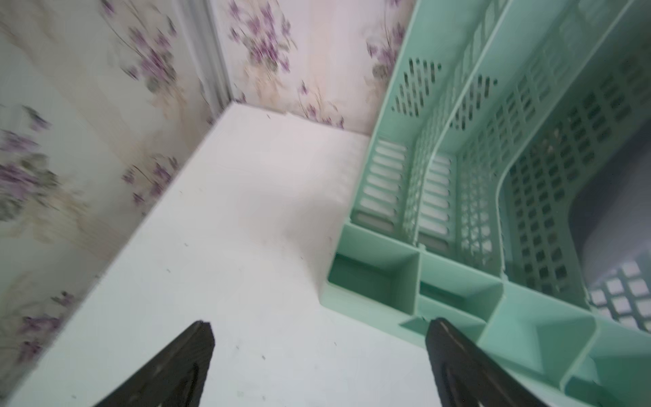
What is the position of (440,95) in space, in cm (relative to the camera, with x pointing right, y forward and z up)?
(18.6, 35.9, 15.5)

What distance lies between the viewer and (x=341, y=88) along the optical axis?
425mm

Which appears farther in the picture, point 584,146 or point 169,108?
point 169,108

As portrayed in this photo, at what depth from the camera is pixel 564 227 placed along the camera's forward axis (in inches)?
10.35

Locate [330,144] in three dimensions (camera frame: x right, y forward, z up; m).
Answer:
(0.014, 0.428, 0.098)

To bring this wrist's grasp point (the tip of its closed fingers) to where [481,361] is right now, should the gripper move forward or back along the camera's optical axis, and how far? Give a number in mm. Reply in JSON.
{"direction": "back", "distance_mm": 26}

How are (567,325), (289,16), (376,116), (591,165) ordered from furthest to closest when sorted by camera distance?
1. (376,116)
2. (289,16)
3. (591,165)
4. (567,325)

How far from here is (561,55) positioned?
24.4 cm

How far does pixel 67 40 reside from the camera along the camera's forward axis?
0.803ft

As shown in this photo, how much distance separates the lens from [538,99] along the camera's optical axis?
0.257 metres

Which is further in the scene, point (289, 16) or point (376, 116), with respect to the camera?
point (376, 116)

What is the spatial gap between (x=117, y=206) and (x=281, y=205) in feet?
0.787

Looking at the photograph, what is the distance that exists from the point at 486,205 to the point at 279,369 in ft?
0.991

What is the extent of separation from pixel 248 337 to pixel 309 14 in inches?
17.02

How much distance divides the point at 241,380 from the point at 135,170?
0.321 meters

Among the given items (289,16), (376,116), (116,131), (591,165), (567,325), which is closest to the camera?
(567,325)

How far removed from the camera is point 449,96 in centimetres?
30.5

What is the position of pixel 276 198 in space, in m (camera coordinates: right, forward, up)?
(-0.073, 0.358, 0.004)

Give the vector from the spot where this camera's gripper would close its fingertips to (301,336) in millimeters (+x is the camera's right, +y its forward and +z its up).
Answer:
(-24, 165, -95)

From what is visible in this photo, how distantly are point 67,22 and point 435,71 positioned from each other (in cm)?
45.0

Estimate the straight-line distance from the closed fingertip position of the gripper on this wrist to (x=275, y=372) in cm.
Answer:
19.5

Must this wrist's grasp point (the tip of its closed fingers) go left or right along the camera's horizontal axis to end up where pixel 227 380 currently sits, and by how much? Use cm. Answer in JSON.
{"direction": "left", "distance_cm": 9.8}

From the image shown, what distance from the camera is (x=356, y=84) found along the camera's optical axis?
41.3cm

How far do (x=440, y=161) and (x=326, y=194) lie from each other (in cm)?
22.2

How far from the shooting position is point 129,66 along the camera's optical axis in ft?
1.019

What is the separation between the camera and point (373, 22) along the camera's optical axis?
13.34 inches

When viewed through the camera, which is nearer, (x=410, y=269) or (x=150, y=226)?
(x=410, y=269)
